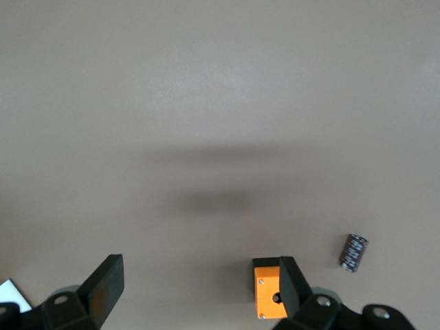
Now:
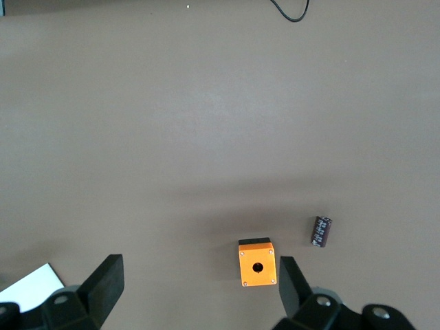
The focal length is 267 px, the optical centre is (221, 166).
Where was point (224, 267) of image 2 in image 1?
[233, 288]
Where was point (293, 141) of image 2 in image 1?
[331, 142]
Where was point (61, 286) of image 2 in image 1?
[28, 307]
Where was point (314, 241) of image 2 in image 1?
[344, 265]
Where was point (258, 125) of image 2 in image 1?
[289, 119]
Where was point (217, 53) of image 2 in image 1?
[243, 18]
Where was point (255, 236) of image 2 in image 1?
[273, 254]
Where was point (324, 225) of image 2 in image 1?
[359, 247]
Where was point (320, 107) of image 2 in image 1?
[369, 101]
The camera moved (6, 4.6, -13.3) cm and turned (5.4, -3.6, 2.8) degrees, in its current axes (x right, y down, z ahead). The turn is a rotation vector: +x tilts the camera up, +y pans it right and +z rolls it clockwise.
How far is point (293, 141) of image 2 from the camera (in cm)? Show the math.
In image 1: (331, 142)
Lens distortion: small
Corrected for the turn = (331, 142) rotated by (-5.4, 3.6, -2.8) degrees = (350, 161)
Disparity in x = 350 − 293 = 57 px
Pixels from centre = 350 − 221 = 129 px
Depth = (focal length × move right − pixels from centre × move ahead) / disparity = (267 × 6 − 129 × (-13.3)) / 57 = (1602 − (-1715.7)) / 57 = 3317.7 / 57 = 58.2 cm
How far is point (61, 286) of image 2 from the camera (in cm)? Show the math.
In image 1: (28, 307)
Lens distortion: small
Corrected for the turn = (28, 307) rotated by (-5.4, 3.6, -2.8) degrees = (50, 343)
Disparity in y = 343 − 286 = 57 px
Pixels from centre = 343 − 166 = 177 px
Depth = (focal length × move down − pixels from centre × move ahead) / disparity = (267 × 4.6 − 177 × (-13.3)) / 57 = (1228.2 − (-2354.1)) / 57 = 3582.3 / 57 = 62.8 cm
